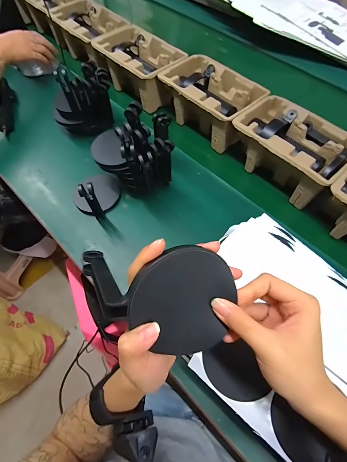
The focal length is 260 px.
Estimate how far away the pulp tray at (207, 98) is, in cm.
61.9
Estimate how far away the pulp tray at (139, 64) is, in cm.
69.0
